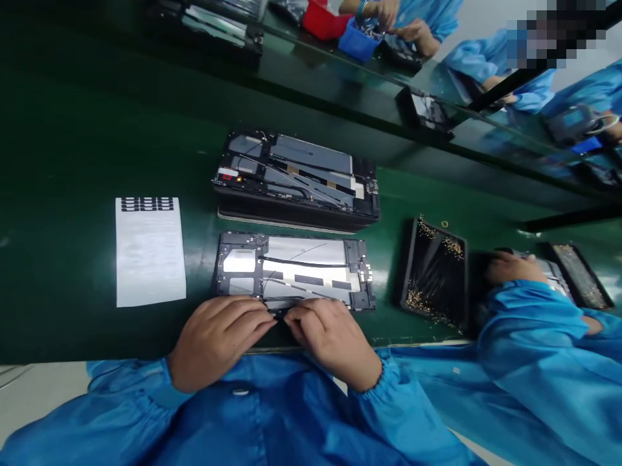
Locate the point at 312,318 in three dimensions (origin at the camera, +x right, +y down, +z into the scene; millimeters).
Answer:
(1, 132, 237)

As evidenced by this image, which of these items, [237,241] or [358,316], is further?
[358,316]

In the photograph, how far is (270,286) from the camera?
278mm

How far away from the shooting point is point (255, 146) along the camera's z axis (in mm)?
277

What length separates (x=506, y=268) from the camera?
1.576 ft

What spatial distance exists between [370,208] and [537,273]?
0.402 meters

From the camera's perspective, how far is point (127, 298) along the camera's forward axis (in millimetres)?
217

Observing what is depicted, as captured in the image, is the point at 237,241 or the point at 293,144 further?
the point at 293,144

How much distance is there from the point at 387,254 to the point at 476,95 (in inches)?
42.72

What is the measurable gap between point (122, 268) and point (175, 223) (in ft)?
0.322

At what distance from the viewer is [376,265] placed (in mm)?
427

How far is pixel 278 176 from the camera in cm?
27.4

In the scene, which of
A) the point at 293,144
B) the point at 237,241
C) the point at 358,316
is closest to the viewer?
the point at 237,241

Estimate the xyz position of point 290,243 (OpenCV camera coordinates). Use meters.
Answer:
(-0.032, 0.022, 0.313)

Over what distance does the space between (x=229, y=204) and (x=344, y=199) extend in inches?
6.58

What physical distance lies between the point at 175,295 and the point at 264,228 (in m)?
0.179

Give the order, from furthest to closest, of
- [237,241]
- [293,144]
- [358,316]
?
[358,316] > [293,144] > [237,241]

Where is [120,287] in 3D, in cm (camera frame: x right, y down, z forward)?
(-23.0, 8.8, 21.8)

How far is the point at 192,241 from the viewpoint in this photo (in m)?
0.277

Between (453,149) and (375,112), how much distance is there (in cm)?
34.9

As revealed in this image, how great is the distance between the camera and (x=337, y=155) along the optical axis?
343 mm

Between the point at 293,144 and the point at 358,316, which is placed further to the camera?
the point at 358,316

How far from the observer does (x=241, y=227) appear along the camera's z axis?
31.4cm
